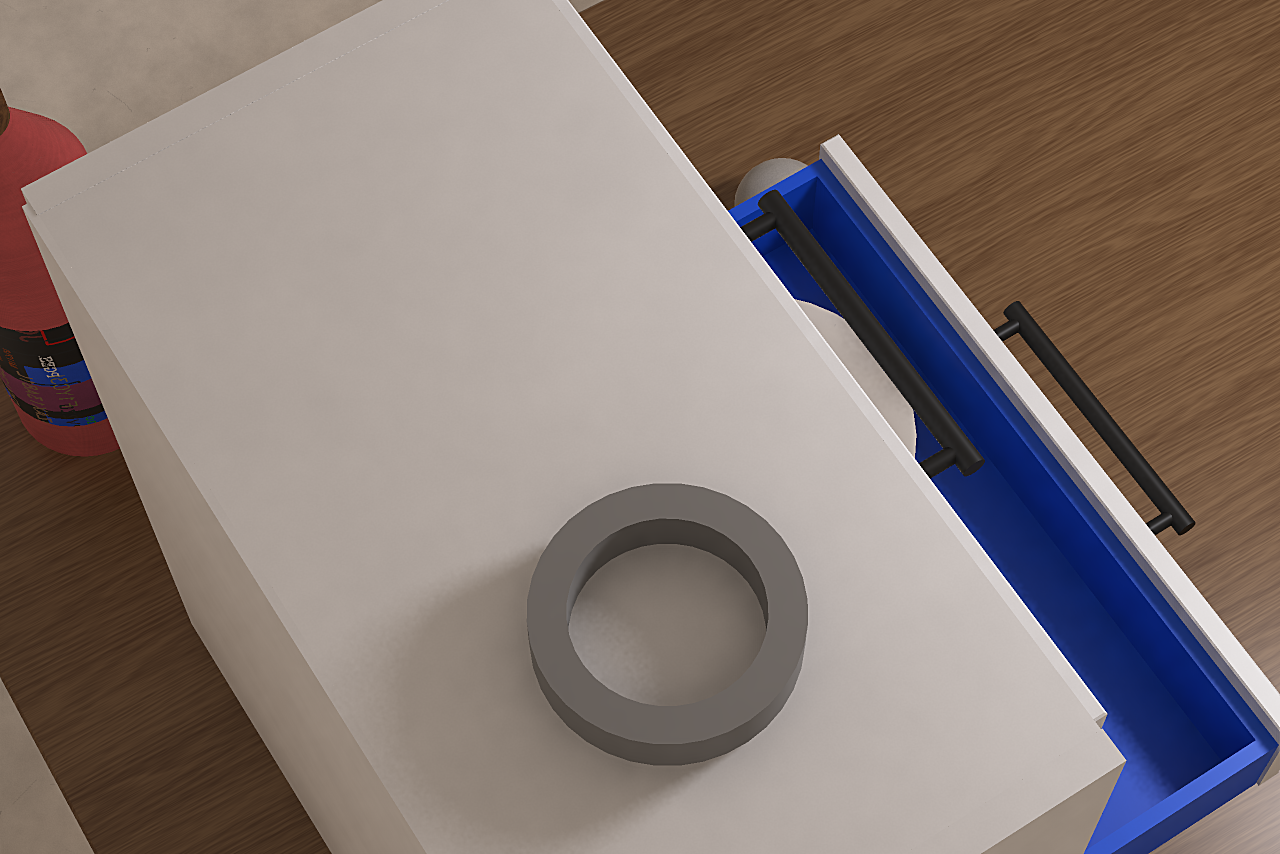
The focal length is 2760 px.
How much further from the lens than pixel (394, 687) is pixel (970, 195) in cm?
62.9 centimeters
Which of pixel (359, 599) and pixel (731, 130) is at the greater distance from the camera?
pixel (731, 130)
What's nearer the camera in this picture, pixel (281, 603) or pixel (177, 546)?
pixel (281, 603)
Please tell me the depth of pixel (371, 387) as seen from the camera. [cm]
110.7 centimeters
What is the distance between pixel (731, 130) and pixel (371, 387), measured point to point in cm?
63.8 centimeters
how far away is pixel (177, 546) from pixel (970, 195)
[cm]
57.5 centimeters
